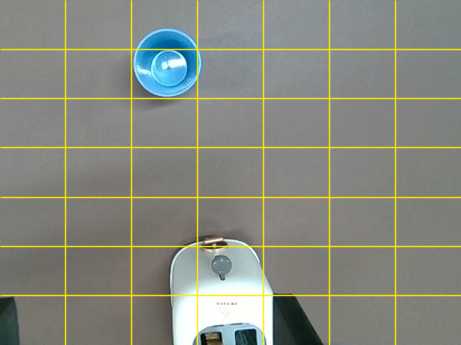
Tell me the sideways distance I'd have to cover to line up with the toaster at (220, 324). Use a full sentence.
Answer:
The lateral shift required before the jaws line up with the toaster at (220, 324) is 7.0 centimetres to the right.
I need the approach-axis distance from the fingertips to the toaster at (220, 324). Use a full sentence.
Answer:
The forward distance from the fingertips along the gripper's axis to the toaster at (220, 324) is 33.2 centimetres.
